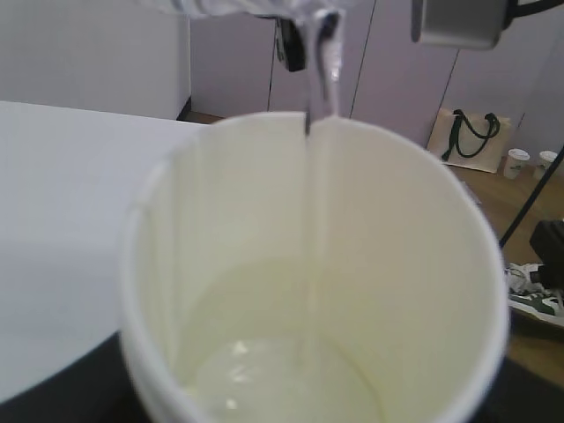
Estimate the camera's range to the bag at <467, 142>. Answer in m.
2.16
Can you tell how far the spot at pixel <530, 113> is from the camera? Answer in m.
2.13
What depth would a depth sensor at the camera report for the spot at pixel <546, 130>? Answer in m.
2.17
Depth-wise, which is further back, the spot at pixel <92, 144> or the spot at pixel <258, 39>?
spot at pixel <258, 39>
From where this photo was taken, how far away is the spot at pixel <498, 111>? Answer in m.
2.13
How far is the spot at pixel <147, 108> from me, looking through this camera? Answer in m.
1.46
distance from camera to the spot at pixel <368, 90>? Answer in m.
2.09
